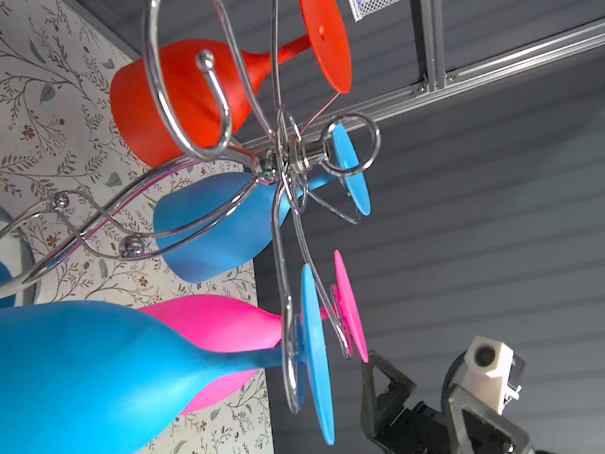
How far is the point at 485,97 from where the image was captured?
2.786 ft

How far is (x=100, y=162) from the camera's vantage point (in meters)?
0.520

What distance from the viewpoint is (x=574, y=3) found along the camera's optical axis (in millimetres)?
732

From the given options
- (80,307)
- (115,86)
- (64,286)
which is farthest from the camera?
(64,286)

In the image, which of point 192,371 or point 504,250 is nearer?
point 192,371

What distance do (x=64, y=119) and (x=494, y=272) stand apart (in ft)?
2.430

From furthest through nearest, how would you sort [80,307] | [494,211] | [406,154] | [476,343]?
1. [406,154]
2. [494,211]
3. [476,343]
4. [80,307]

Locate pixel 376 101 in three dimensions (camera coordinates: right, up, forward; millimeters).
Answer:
(163, 254, 904)

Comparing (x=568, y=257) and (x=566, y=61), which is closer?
(x=568, y=257)

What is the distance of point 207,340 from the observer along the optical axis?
10.11 inches

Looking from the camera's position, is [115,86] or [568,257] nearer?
[115,86]

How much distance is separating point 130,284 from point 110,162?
0.517 ft

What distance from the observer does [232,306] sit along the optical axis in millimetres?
285

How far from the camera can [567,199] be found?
75.0cm

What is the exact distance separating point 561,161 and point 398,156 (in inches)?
11.92

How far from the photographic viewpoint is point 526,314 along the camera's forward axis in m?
0.729

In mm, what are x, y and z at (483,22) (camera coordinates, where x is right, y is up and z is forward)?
(321, 337, 743)

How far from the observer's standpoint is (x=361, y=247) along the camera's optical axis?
86.8 cm

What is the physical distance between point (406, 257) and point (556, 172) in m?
0.308

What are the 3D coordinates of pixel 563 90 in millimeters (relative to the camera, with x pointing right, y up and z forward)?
(500, 241, 798)

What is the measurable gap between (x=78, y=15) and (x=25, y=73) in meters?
0.144

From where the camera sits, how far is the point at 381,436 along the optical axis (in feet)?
1.205

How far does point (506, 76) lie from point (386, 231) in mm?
374
